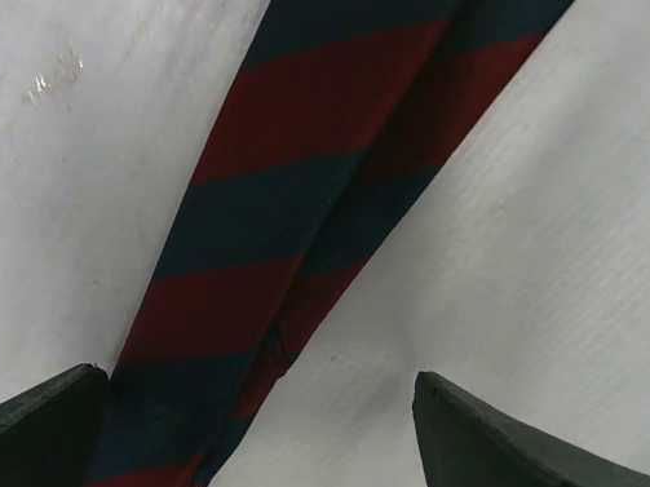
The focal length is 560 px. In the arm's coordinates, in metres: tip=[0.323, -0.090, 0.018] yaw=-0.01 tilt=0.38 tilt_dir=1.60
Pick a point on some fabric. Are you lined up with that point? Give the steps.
Fabric: at (368, 83)
Where the gripper would land: (257, 376)
Error right in the image ≈ 0.024 m
Error up in the image ≈ 0.073 m
Image right, in the arm's axes = (cos(yaw), sin(yaw)) = (cos(-0.01), sin(-0.01)) = (1.000, -0.010)
Image up, in the arm's axes = (-sin(yaw), cos(yaw)) = (0.010, 1.000)
Move = error right × image right + error up × image up = 0.024 × (1.000, -0.010) + 0.073 × (0.010, 1.000) = (0.025, 0.073) m
Target = tip + move = (0.323, -0.090) + (0.025, 0.073) = (0.348, -0.017) m
Length of the move = √(0.025² + 0.073²) = 0.077 m
Lined up (within 0.02 m)? 0.077 ≥ 0.02, so no
